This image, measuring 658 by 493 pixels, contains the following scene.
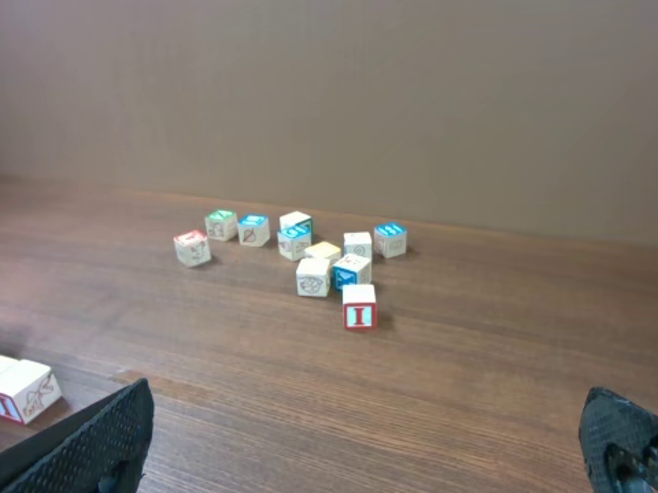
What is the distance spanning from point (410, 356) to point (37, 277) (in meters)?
0.434

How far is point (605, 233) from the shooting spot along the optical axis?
1.788 ft

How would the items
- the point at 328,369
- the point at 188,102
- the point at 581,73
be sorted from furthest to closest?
the point at 188,102 → the point at 581,73 → the point at 328,369

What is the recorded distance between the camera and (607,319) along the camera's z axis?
40.1cm

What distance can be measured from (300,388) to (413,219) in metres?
0.353

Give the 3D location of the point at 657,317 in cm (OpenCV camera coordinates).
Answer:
(31.7, 6.9, 40.1)

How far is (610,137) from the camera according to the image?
1.625 ft

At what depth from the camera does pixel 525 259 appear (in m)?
0.514

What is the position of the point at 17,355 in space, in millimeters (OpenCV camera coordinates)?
(-268, 94, 405)

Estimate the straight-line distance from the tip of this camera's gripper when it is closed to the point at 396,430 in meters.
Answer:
0.234

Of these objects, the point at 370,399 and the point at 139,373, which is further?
the point at 139,373

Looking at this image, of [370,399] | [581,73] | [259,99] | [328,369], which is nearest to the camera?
[370,399]

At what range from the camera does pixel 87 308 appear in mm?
467

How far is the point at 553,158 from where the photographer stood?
530 mm

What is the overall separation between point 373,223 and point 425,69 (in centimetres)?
21.6

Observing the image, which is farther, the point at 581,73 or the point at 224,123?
the point at 224,123

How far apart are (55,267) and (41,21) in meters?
0.424

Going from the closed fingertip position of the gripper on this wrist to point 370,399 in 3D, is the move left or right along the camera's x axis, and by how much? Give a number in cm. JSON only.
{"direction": "right", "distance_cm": 2.4}

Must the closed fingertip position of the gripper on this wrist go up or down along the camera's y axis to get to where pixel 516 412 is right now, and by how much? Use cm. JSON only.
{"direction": "down", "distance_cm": 8.6}

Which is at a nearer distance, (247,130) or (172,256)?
(172,256)

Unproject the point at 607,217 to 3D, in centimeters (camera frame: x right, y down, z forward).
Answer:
(35.6, -3.7, 53.5)

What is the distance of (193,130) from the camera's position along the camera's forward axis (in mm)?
706

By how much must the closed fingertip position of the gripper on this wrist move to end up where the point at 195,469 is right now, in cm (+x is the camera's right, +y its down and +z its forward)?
(-9.3, 10.8, 19.6)

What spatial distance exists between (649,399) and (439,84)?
405mm

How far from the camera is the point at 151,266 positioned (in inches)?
21.37

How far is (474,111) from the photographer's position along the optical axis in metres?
0.541

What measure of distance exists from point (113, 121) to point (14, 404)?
0.552 meters
